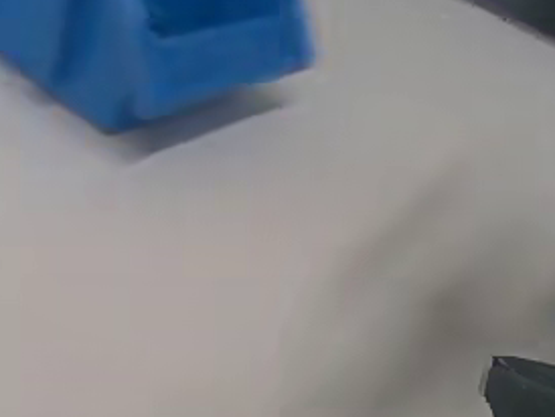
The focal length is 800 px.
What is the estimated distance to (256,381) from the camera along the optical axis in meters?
0.26

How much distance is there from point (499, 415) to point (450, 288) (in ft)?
0.79

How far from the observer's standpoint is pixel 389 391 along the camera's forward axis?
0.28 metres

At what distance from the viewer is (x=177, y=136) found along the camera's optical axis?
1.209 ft

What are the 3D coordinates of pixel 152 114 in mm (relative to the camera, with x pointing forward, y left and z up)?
(331, 51, 38)

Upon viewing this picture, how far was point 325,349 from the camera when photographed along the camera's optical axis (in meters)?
0.28

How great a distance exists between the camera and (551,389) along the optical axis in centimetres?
9.2

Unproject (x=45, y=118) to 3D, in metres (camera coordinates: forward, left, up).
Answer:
(0.343, 0.100, 0.039)

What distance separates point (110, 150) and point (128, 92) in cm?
2.6

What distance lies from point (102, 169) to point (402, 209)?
142 mm

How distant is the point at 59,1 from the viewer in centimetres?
33.7

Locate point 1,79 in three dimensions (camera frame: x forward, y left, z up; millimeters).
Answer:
(358, 125, 59)

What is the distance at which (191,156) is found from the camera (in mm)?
358

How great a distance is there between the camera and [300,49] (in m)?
0.42

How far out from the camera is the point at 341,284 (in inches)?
12.53
